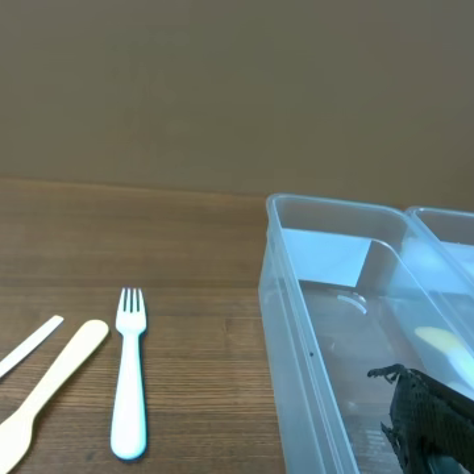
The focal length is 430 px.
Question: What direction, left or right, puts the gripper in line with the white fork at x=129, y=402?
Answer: left

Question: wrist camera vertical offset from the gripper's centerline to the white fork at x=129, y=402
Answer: 6.2 inches down

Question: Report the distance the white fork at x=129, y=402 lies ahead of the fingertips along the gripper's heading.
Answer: 5.6 inches

